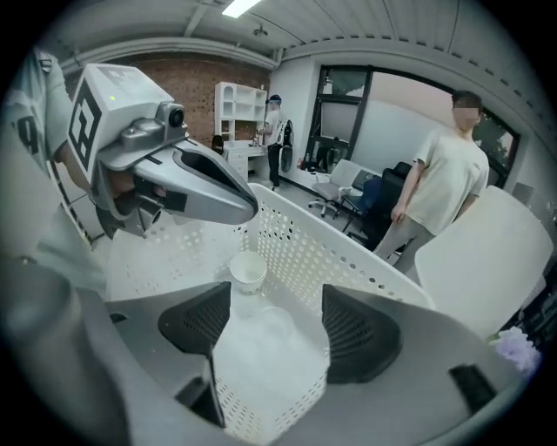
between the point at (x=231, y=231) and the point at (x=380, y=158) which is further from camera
The point at (x=380, y=158)
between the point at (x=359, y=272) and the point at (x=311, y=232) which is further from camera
The point at (x=311, y=232)
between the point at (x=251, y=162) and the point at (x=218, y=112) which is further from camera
The point at (x=251, y=162)
